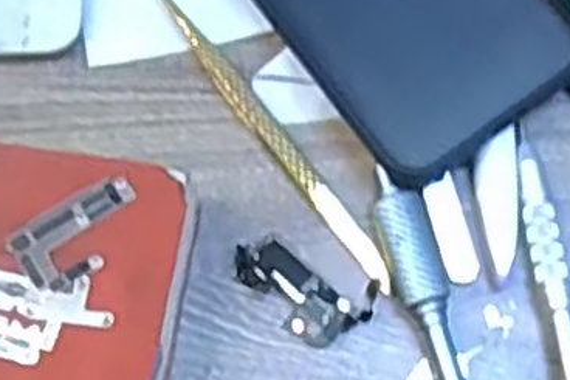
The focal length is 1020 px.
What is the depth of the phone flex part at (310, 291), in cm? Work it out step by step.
Opposite edges: (233, 257), (371, 319)
Physical size ≈ 4.7 cm
Apparent size = √((371 − 233)² + (319 − 257)²) = 151 px
Distance = focal length × physical size ÷ apparent size = 1020 × 4.7 ÷ 151 = 31.7 cm
